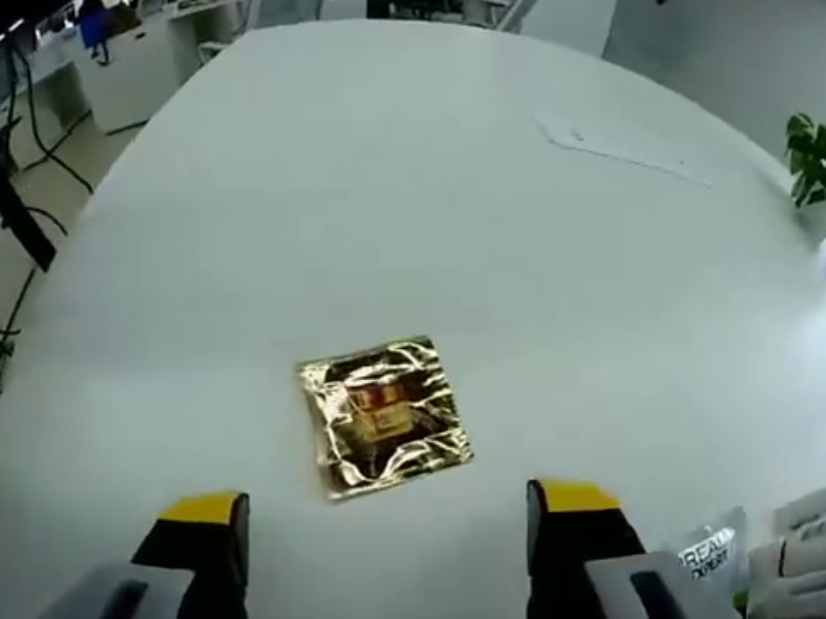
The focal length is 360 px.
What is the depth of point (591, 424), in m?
0.150
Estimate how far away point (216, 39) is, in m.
1.437
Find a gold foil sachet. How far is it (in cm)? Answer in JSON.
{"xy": [382, 402], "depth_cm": 15.5}
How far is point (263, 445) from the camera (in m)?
0.143
